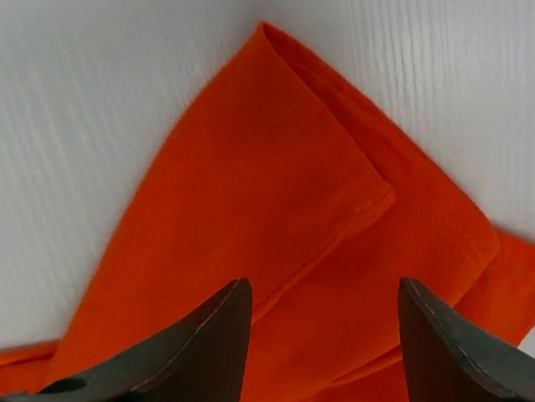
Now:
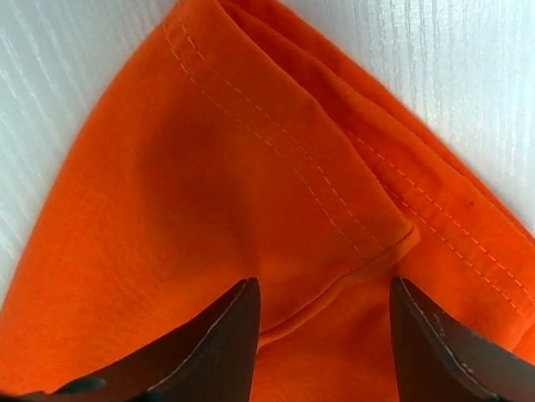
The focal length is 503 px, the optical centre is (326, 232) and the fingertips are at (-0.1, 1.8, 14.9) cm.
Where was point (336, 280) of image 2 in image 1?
[338, 231]
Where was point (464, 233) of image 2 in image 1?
[429, 201]
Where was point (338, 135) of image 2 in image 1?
[342, 131]
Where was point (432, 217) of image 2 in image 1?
[406, 188]
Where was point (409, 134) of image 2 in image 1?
[389, 131]
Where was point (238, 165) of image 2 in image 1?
[275, 153]
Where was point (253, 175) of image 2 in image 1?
[285, 160]
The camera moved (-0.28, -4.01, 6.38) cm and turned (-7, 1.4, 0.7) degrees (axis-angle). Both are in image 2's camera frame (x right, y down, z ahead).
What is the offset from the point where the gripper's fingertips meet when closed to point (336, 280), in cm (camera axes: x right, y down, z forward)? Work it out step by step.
Match in image 1: (338, 231)
Lens distortion: small
With the camera's turn undone = (338, 231) rotated by (7, -1.4, -0.7) degrees = (325, 169)
Disparity in y = 169 - 280 = -111 px
Pixels from centre = 169 - 232 = -63 px
Depth = (focal length · move down - pixels from centre · move ahead) / disparity = (503 · (-4.01) - (-63) · 6.38) / (-111) = (-2017.03 - (-401.94)) / (-111) = -1615.09 / (-111) = 14.6 cm
Right of the camera = (x - centre x) · depth / focal length = (336 - 326) · 14.6 / 503 = 0.3 cm
Down from the camera = (y - centre y) · depth / focal length = (280 - 232) · 14.6 / 503 = 1.4 cm
From the fingertips = (right, down, depth) - fingertips = (0.3, 1.4, 14.6) - (-0.1, 1.8, 14.9) = (0.4, -0.4, -0.3) cm
Is that point where the fingertips would close? yes
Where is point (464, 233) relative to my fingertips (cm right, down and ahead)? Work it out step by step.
Match in image 1: (429, 201)
Lens distortion: small
With the camera's turn undone = (429, 201) rotated by (7, -1.4, -0.7) degrees = (417, 138)
Disparity in y = 138 - 233 = -95 px
Pixels from centre = 138 - 232 = -94 px
Depth = (focal length · move down - pixels from centre · move ahead) / disparity = (503 · (-4.01) - (-94) · 6.38) / (-95) = (-2017.03 - (-599.72)) / (-95) = -1417.31 / (-95) = 14.9 cm
Right of the camera = (x - centre x) · depth / focal length = (464 - 326) · 14.9 / 503 = 4.1 cm
Down from the camera = (y - centre y) · depth / focal length = (233 - 232) · 14.9 / 503 = 0.0 cm
From the fingertips = (right, down, depth) - fingertips = (4.1, 0.0, 14.9) - (-0.1, 1.8, 14.9) = (4.2, -1.8, 0.0) cm
Is that point where the fingertips would close? maybe
